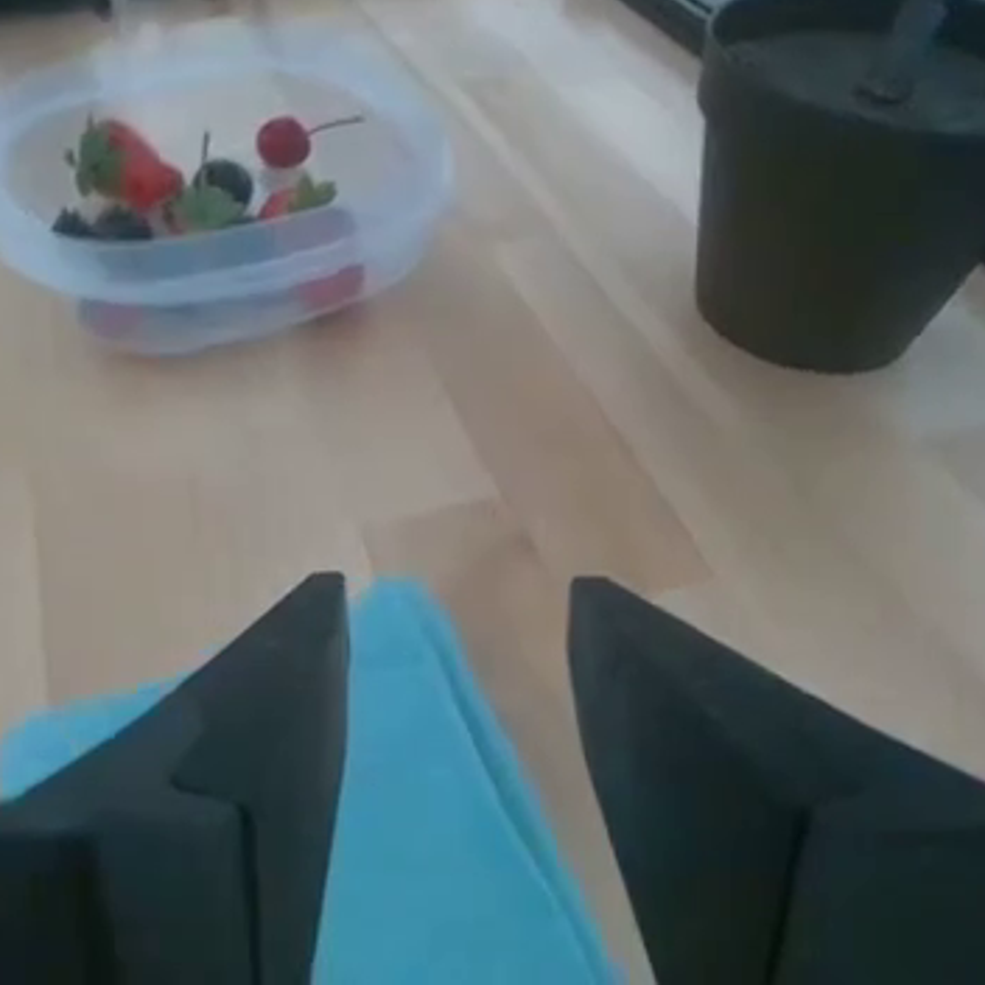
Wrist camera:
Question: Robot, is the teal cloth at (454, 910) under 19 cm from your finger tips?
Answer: Yep

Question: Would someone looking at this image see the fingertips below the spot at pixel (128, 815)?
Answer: Nope

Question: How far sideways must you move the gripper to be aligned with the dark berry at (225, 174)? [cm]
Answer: Left: 7.7 cm

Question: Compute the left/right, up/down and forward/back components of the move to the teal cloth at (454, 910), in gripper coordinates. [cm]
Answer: Right: 0.2 cm, then down: 8.3 cm, then forward: 3.9 cm

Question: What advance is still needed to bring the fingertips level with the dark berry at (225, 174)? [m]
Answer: ~0.294 m

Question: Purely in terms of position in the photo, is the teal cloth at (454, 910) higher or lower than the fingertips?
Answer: Lower

